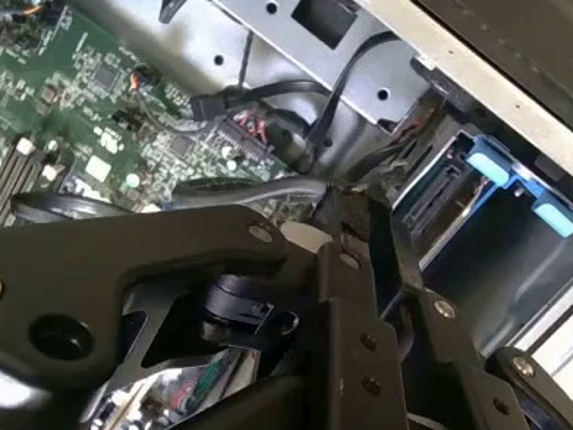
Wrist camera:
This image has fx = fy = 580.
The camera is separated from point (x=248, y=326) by 11 cm.
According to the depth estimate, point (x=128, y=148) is 38 cm from the camera.
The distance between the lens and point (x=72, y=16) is 36 cm.
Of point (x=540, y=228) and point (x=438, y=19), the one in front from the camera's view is point (x=438, y=19).
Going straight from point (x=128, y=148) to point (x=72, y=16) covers 8 cm.
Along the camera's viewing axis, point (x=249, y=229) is 11 cm out.
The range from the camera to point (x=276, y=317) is 11 cm.
